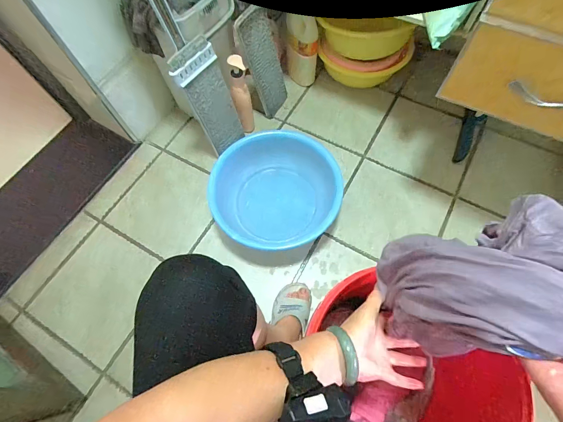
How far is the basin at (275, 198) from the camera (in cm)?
86.4
